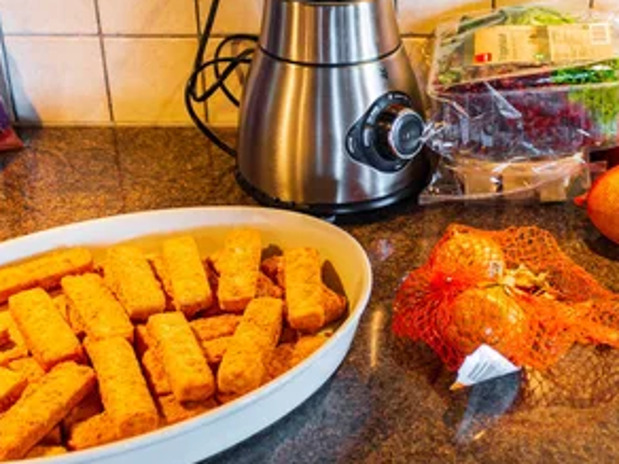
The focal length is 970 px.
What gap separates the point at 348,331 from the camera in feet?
2.36

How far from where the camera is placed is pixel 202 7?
1.10 meters

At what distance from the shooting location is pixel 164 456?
65 cm

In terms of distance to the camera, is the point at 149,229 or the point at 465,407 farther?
the point at 149,229

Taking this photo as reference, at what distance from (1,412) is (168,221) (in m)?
0.26

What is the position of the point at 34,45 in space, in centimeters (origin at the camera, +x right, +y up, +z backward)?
(-31, 21, -114)

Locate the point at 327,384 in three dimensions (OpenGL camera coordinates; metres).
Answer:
(0.01, -0.12, -0.75)

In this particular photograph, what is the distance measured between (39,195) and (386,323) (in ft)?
1.42

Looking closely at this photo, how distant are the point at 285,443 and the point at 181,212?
0.28m

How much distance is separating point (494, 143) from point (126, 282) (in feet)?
1.30

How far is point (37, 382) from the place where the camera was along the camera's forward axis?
0.72 meters

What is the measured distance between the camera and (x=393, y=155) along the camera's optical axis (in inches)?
36.9

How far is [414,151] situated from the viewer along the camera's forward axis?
952 millimetres

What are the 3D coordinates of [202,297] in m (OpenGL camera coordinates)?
(-0.08, -0.05, -0.79)

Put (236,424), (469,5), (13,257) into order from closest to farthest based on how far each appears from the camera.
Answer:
(236,424) < (13,257) < (469,5)

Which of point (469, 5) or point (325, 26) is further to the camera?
point (469, 5)

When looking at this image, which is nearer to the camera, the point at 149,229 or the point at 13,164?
the point at 149,229

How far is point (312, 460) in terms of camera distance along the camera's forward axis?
685 millimetres

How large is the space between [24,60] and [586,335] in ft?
2.36

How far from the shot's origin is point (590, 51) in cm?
94

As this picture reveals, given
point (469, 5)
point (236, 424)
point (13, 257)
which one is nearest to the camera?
point (236, 424)

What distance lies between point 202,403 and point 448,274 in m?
0.23

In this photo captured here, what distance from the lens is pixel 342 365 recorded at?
2.54ft
